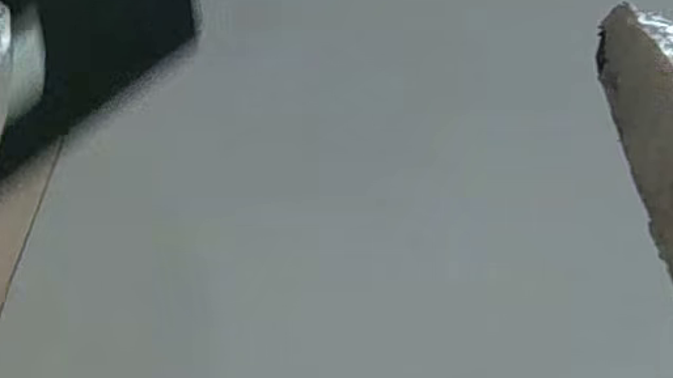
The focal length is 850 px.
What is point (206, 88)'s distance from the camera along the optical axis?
1.518 ft

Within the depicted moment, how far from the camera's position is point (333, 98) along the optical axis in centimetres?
42.7

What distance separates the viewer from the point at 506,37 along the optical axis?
387mm

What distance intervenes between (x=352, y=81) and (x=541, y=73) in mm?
92

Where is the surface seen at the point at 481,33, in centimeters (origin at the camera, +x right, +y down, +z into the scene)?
(6.5, -7.2, 39.1)

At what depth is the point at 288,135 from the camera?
44.0 centimetres

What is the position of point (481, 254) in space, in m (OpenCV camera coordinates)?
(0.064, 0.029, 0.398)

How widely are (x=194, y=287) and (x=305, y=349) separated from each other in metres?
0.075

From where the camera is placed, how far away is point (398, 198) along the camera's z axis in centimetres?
41.4

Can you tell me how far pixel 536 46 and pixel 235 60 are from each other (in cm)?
16.1

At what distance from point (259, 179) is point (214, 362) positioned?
0.342ft

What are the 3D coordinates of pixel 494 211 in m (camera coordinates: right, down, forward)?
(0.069, 0.009, 0.395)

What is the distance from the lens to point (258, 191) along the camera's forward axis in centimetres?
45.0

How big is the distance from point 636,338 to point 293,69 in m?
0.201

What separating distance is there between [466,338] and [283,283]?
0.321ft

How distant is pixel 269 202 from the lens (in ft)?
1.467

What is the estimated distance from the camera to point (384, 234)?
0.419 metres

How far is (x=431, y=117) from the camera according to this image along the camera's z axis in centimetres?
40.5
